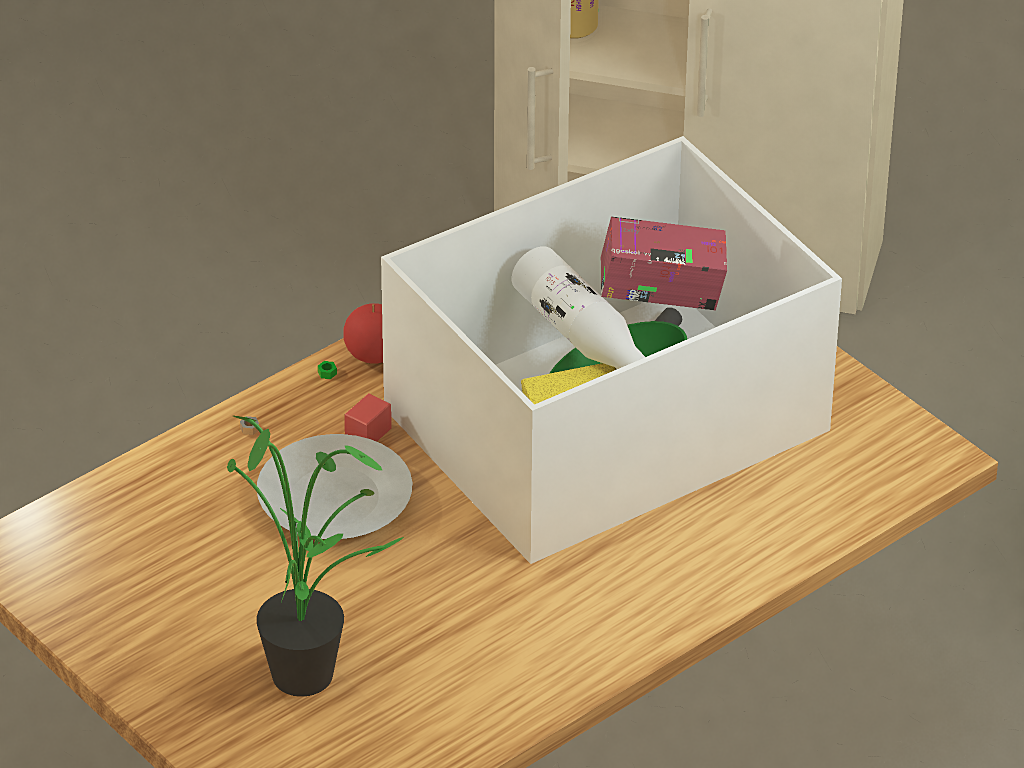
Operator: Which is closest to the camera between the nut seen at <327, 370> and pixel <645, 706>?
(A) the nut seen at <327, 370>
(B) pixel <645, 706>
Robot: A
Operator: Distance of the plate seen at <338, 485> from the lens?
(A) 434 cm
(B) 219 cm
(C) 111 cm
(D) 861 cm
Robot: A
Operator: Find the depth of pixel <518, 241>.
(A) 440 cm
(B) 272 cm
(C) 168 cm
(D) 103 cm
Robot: A
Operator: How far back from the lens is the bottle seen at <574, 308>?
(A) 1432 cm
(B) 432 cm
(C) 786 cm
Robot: B
